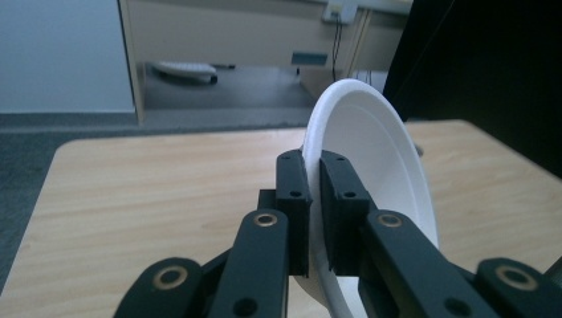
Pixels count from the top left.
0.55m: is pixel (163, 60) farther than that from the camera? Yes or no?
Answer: yes
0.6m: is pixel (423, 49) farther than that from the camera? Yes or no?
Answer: yes
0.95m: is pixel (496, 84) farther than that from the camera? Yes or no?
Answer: yes
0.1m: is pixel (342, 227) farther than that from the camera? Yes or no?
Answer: no
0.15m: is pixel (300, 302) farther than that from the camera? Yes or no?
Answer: yes
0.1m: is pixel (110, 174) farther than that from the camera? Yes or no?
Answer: yes
